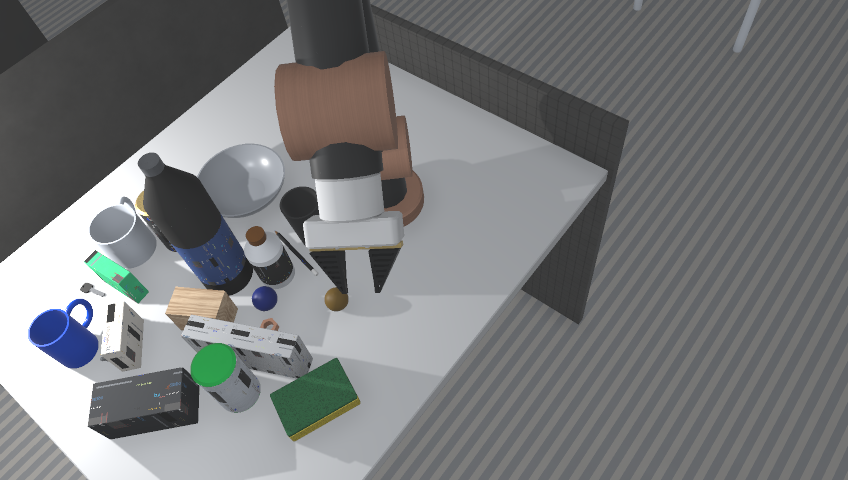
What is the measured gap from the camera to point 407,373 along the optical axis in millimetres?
1017

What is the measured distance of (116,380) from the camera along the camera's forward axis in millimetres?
985

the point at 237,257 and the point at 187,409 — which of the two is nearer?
the point at 187,409

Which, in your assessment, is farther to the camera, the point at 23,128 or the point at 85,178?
the point at 85,178

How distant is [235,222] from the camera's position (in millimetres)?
1210

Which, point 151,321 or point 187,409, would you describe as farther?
point 151,321

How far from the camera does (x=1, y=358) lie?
43.43 inches

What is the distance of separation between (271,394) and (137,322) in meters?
0.284

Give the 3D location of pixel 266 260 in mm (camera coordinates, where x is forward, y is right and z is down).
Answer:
(1049, -252, 33)

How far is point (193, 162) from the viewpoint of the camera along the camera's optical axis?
51.23 inches

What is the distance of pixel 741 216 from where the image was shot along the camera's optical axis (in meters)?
1.845

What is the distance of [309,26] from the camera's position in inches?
25.71

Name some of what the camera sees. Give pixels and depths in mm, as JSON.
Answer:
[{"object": "box", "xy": [144, 403], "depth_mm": 961}, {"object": "mug", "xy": [117, 226], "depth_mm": 1194}]

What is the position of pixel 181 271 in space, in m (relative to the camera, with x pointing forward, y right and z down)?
(1.163, -0.431, 0.056)

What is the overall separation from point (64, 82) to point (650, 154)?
156.6cm

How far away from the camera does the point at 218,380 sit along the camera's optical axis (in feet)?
2.985

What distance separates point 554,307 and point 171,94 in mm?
1072

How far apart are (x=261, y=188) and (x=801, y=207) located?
4.908ft
